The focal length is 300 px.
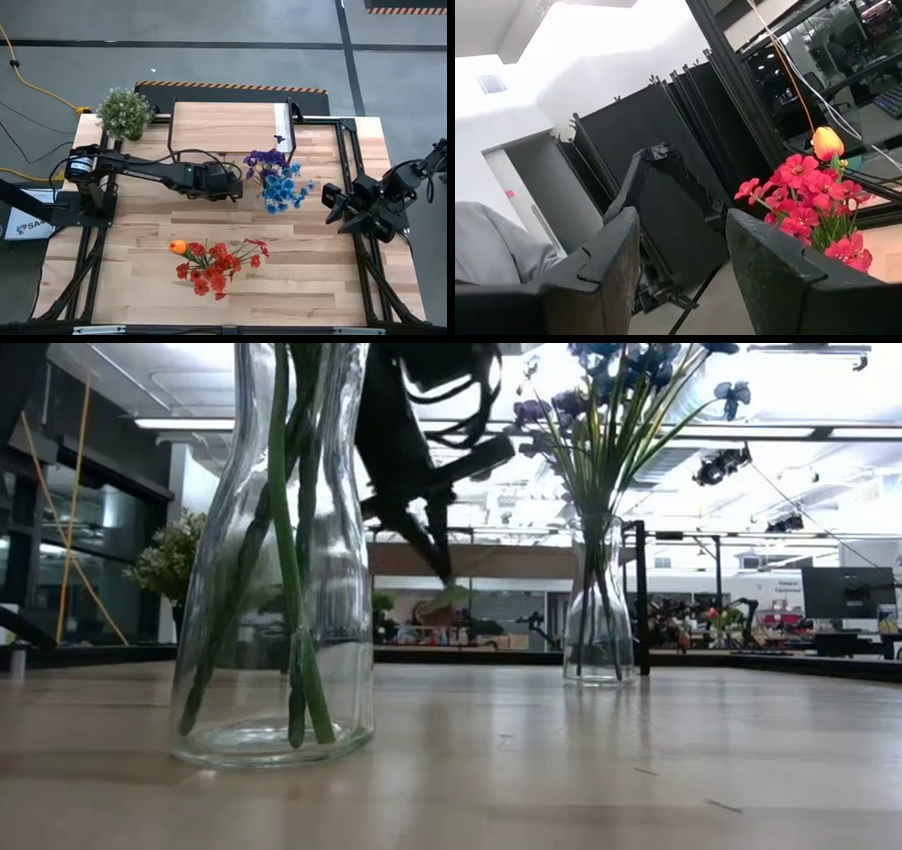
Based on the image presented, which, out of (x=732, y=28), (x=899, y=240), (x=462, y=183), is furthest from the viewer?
(x=732, y=28)

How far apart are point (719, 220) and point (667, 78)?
2.439 meters

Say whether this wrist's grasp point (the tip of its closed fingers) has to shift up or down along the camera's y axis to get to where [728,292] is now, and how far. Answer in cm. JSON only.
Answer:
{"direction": "down", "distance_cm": 96.5}

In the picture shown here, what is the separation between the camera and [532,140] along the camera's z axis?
3.485 metres

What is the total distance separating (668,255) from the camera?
260.2cm

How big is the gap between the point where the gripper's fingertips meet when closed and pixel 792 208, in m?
0.260

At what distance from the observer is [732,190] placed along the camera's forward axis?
291.9 cm

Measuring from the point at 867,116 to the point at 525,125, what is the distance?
3.398 metres

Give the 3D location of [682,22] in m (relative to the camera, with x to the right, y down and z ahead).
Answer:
(0.040, -1.517, 3.159)

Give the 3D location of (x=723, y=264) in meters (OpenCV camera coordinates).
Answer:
(0.421, 0.918, 2.878)

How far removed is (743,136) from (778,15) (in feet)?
4.953

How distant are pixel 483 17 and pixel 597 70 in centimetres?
123.3

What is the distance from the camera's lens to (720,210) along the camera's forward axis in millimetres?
890

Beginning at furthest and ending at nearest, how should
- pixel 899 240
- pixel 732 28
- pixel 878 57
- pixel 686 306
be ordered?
pixel 732 28, pixel 878 57, pixel 686 306, pixel 899 240

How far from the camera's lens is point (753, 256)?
8.4 cm

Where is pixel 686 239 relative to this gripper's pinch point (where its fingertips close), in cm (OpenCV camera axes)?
(6.3, 62.5, 259.6)

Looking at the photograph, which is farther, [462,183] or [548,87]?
[548,87]

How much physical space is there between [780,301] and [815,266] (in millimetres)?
12

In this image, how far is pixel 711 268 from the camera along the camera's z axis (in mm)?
2811

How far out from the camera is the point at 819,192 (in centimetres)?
32.9

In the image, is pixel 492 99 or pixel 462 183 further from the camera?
pixel 492 99

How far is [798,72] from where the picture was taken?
3474mm

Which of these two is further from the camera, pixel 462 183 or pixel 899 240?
pixel 462 183

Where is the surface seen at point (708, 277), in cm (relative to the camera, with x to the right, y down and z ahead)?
(27.4, 100.4, 279.2)

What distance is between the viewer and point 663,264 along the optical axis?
2.576 metres

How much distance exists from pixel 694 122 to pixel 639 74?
35.35 inches

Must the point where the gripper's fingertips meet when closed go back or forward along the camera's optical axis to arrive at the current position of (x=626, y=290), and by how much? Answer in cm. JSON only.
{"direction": "back", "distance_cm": 2.9}
